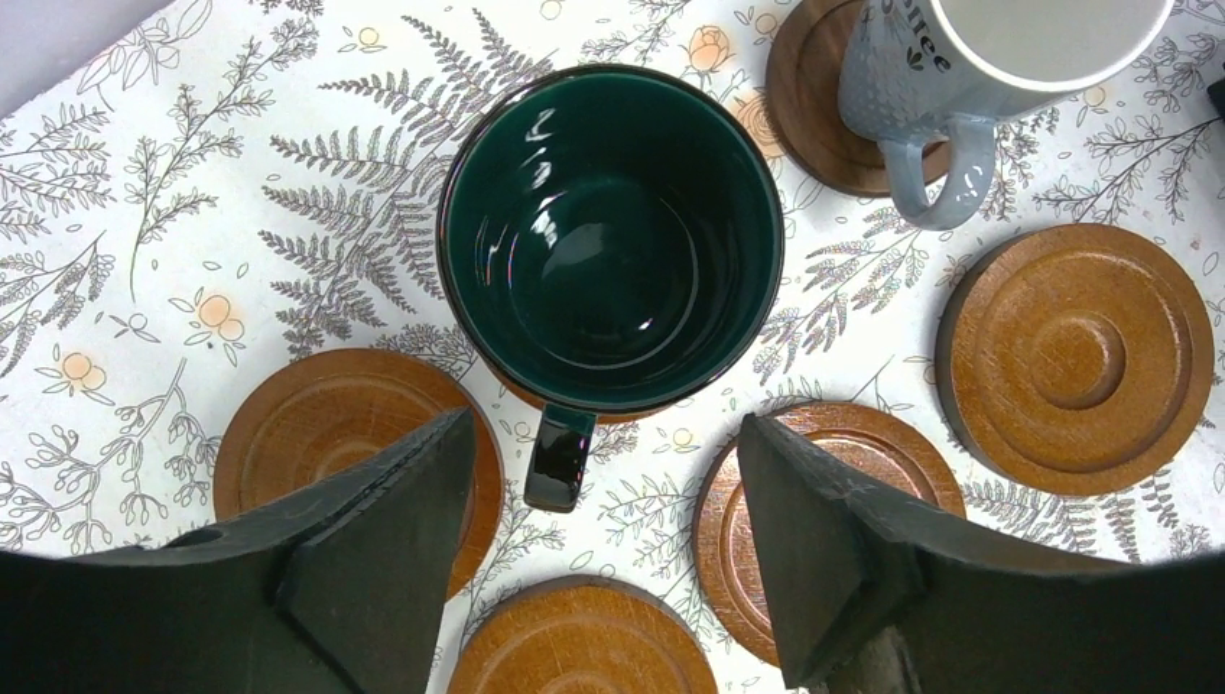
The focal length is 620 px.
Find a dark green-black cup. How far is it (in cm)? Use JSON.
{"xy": [610, 239], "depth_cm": 23.9}
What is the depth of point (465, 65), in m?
0.247
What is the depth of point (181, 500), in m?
0.245
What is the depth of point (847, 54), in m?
0.224
